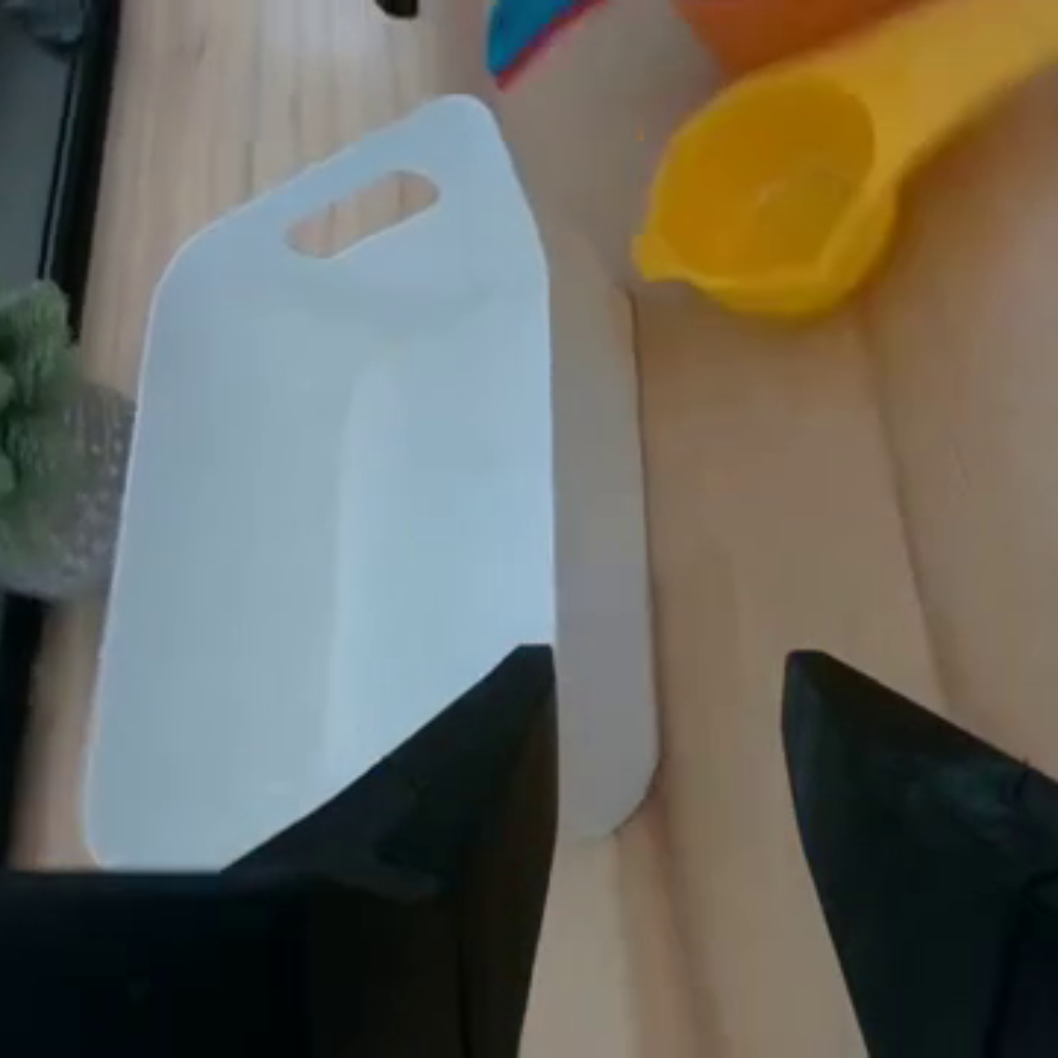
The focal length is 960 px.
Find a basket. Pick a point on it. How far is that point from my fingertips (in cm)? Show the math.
Where the fingertips would meet: pixel (691, 705), depth ≈ 11.0 cm
Basket: pixel (333, 504), depth ≈ 33.7 cm
Forward = object depth − fingertip depth = 33.7 − 11.0 = 22.7 cm
Right of the fingertips ≈ -10.6 cm
Down from the fingertips ≈ -3.1 cm
Straight-line distance = √(forward² + right² + down²) = √(22.7² + (-10.6)² + (-3.1)²) = 25.2 cm
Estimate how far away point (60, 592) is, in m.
0.381
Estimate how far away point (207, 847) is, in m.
0.266
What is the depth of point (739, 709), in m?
0.240
